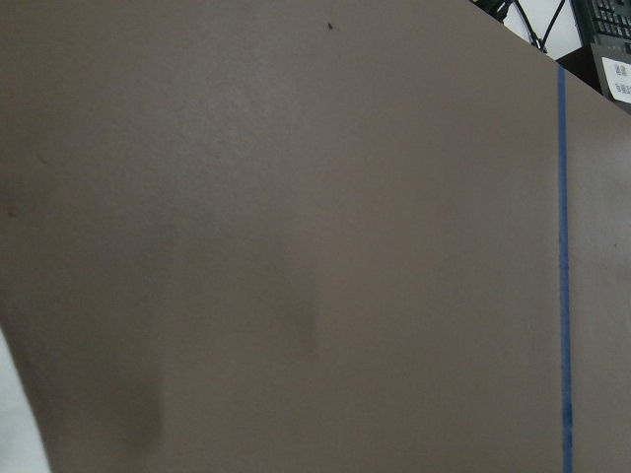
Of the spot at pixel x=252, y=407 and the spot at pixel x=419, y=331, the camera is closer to the spot at pixel x=252, y=407.
